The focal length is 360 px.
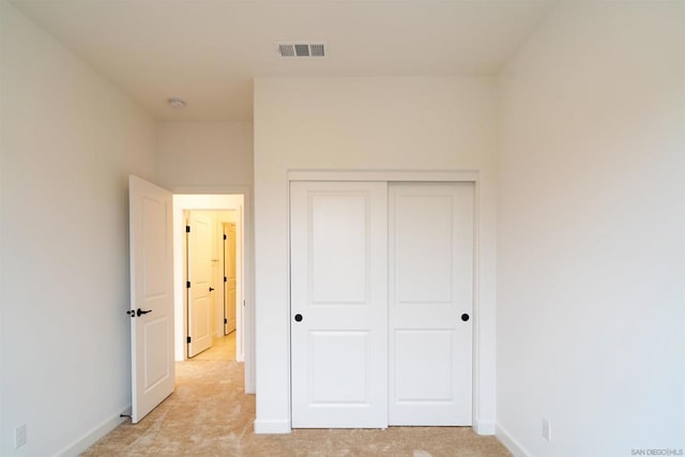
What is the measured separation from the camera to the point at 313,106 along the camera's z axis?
2.84 meters

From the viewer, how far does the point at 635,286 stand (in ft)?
4.96

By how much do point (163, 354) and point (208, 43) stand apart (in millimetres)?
2799

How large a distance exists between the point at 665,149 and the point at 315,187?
2.11 meters

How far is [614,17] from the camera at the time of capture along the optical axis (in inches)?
64.0

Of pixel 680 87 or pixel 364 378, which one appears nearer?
pixel 680 87

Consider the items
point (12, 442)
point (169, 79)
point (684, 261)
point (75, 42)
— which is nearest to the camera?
point (684, 261)

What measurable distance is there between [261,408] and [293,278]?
1031 mm

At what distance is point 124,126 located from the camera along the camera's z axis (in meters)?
3.18

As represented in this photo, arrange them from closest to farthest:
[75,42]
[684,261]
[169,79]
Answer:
[684,261], [75,42], [169,79]

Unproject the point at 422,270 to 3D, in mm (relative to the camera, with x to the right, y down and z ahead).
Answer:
(647, 339, 2930)

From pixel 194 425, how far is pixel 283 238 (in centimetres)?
172

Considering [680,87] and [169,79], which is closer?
[680,87]

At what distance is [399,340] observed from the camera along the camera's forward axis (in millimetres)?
2926

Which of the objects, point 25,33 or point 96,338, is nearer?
point 25,33

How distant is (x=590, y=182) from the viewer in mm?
1775

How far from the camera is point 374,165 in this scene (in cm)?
285

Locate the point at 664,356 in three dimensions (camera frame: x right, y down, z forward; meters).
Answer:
(1.23, 0.49, 1.38)

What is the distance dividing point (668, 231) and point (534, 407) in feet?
4.69

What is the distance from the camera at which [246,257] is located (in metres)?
3.69

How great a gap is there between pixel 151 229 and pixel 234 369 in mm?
2118

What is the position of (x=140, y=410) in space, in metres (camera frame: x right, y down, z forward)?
(-1.69, 1.53, 3.03)

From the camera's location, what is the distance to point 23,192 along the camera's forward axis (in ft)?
6.91
